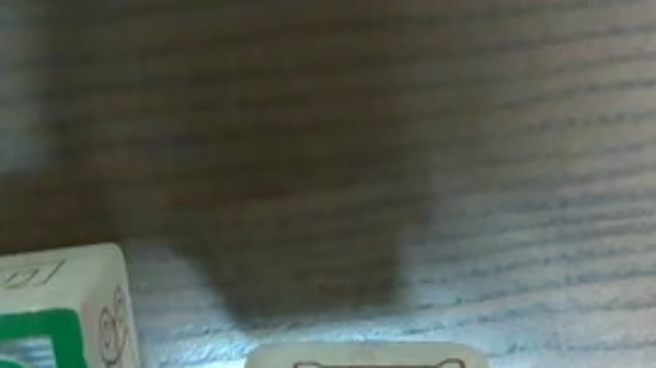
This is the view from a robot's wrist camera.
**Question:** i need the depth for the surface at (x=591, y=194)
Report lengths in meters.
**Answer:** Looks like 0.129 meters.

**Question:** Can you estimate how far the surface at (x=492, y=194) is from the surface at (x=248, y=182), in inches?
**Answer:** Close to 1.6 inches.

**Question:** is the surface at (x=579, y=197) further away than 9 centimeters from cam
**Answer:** Yes.

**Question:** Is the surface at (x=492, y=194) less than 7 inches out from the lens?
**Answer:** Yes.

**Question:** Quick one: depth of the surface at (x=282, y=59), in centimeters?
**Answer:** I'd estimate 12.1 centimeters.

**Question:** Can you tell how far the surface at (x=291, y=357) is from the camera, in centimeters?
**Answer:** 9.4 centimeters from the camera.

